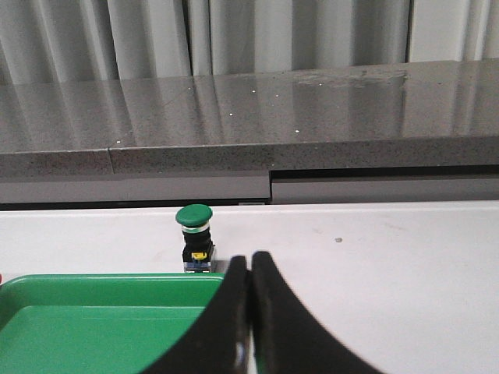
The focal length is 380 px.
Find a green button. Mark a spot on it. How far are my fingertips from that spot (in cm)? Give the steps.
Where the fingertips would meet: pixel (256, 283), depth ~ 11.7 cm
Green button: pixel (195, 214), depth ~ 39.8 cm
Ahead = object depth - fingertip depth = 39.8 - 11.7 = 28.1 cm
Right of the fingertips ~ -5.7 cm
Down from the fingertips ~ 0.6 cm
Straight-line distance = sqrt(ahead**2 + right**2 + down**2) = sqrt(28.1**2 + (-5.7)**2 + 0.6**2) = 28.7 cm
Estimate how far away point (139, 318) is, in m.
0.372
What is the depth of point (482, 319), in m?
0.345
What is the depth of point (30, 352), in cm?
34.2
